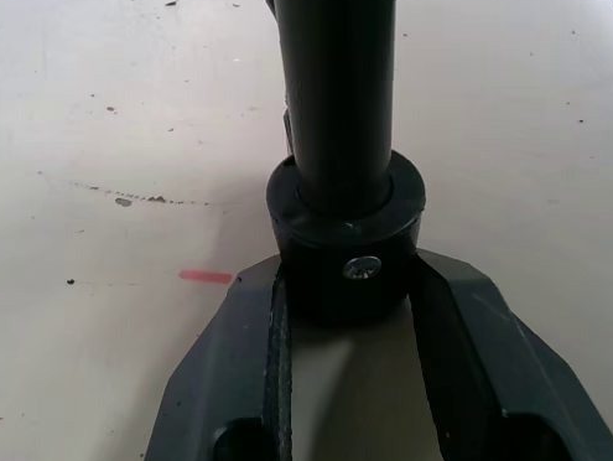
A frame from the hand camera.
I'm trying to tell which is farther from the camera, the spot at pixel (73,327) or the spot at pixel (216,347). Answer in a sentence.
Answer: Depth comparison of the spot at pixel (73,327) and the spot at pixel (216,347): the farther is the spot at pixel (73,327).
Say which is more distant from the camera: the spot at pixel (308,165) or the spot at pixel (71,167). Answer in a sentence.
Answer: Comparing how far the spot at pixel (308,165) and the spot at pixel (71,167) are from the camera, the farther is the spot at pixel (71,167).
If you measured from the camera, would the spot at pixel (65,203) or the spot at pixel (336,417) be closer? Answer in a sentence.
Answer: When the spot at pixel (65,203) and the spot at pixel (336,417) are compared by distance to the camera, the closer is the spot at pixel (336,417).
How far away does the spot at pixel (325,145) sit from the point where this was shot (cm)? Answer in a sentence.
Answer: From the lens, the spot at pixel (325,145) is about 7.2 cm away.
